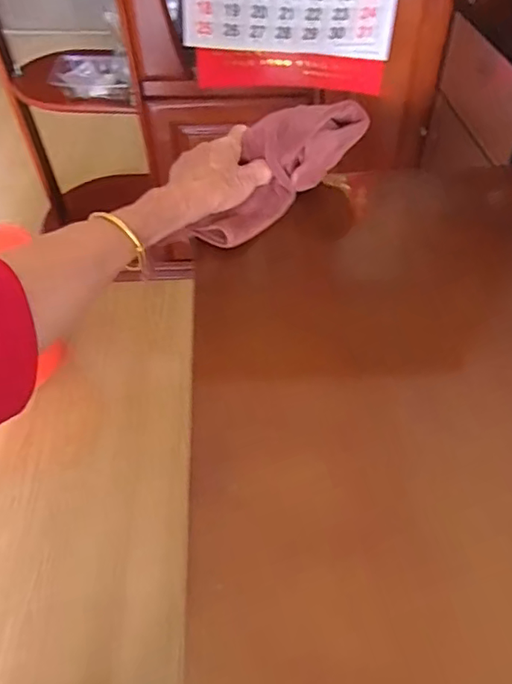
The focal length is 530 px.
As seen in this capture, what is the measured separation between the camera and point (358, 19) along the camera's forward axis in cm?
82.3

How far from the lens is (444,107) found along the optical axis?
41.86 inches

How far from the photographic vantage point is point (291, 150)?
1.605ft

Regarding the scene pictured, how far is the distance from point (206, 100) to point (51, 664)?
3.523 ft

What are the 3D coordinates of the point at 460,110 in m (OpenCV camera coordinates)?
(0.433, -0.493, 1.056)

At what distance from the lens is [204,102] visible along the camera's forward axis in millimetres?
1104

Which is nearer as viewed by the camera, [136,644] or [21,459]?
[136,644]

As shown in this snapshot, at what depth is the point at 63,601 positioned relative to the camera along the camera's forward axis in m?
1.01

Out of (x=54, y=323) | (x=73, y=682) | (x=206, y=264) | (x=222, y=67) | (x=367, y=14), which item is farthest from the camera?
(x=222, y=67)

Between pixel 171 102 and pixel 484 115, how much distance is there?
665 mm

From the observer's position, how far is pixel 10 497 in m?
1.08

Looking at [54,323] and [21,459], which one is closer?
[54,323]

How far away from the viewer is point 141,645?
3.218 ft

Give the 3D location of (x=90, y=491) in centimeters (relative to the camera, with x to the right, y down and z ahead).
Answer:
(-32.6, 29.0, 111.9)

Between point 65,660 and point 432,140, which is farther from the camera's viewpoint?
point 432,140

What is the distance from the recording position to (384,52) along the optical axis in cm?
88.8

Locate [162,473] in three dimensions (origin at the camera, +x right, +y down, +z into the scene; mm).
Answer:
(-192, 267, 1167)

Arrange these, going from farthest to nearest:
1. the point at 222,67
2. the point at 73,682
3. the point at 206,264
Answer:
1. the point at 222,67
2. the point at 73,682
3. the point at 206,264

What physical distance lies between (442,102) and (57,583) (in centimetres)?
120.0

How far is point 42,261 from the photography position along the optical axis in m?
0.34

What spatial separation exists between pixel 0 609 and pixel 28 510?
0.534ft

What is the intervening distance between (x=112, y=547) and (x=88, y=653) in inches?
6.61

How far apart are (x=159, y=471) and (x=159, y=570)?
0.19 metres
